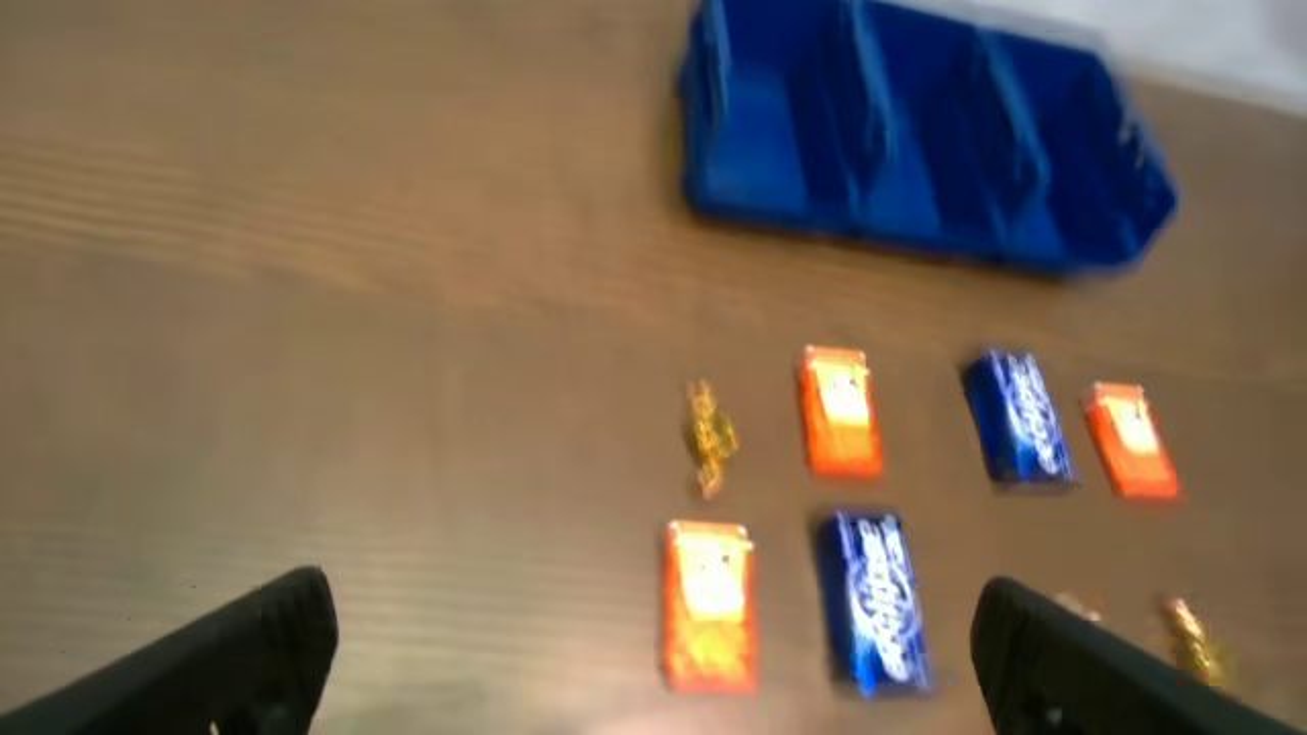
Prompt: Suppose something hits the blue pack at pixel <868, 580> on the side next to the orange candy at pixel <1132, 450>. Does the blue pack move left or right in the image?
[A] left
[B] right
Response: [A] left

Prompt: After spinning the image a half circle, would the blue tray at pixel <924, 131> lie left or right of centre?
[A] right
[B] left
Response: [B] left

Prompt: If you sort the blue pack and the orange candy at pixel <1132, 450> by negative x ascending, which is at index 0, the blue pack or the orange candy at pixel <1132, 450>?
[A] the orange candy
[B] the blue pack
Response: [A] the orange candy

